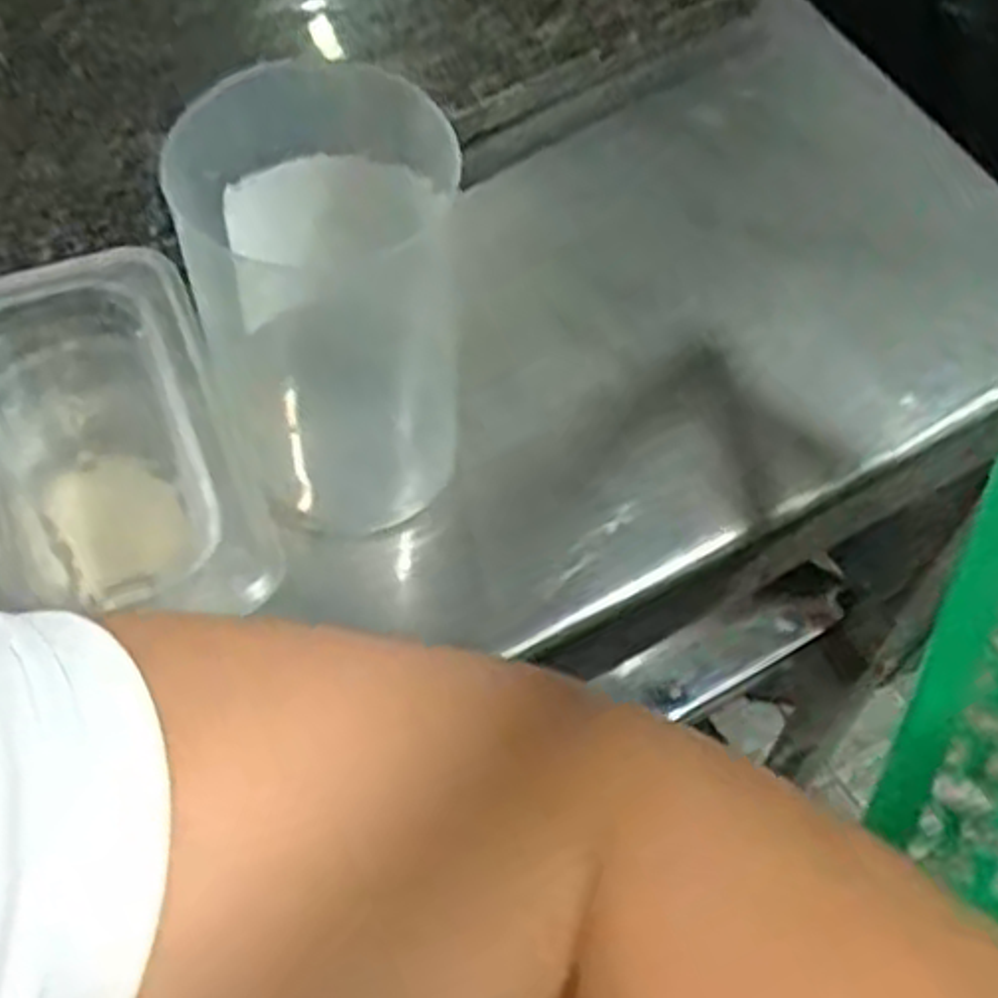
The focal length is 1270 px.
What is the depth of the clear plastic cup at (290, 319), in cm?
50.6
